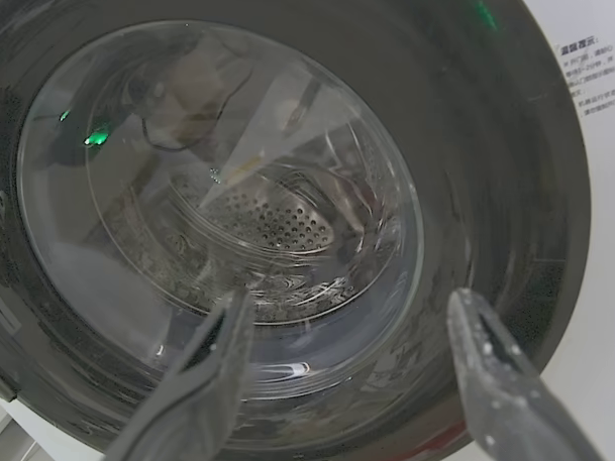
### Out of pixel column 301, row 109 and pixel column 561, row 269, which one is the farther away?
pixel column 301, row 109

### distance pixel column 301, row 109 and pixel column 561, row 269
about 8 inches

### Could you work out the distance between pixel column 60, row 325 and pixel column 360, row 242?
about 10 inches

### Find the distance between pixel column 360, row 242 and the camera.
about 16 inches

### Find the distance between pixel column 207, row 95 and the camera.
about 14 inches

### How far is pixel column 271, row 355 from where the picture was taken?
about 18 inches

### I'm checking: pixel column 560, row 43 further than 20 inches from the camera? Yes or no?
no

